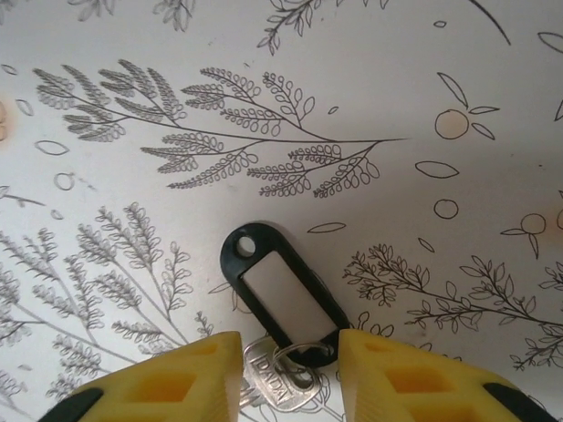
- From the camera, how far is the silver key at (279, 384)?
- approximately 114 millimeters
- Which is closer to the camera if you compare the spot at pixel (130, 375) and the spot at pixel (174, 216)?
- the spot at pixel (130, 375)
- How far away does the black tag at (284, 289) sit from the point where this was shot?
- approximately 107 millimeters
- Camera-to-spot at pixel (348, 371) range?
- approximately 84 millimeters
- The spot at pixel (137, 78) — depth?
- approximately 106 millimeters
- Tell me how far into the scene the spot at pixel (443, 252) sits, measured from the camera.
- approximately 99 millimeters
- Camera-to-spot at pixel (478, 131) range?
- approximately 93 millimeters
- Compute the depth of the spot at pixel (485, 171) in camera coordinates.
- approximately 94 millimeters
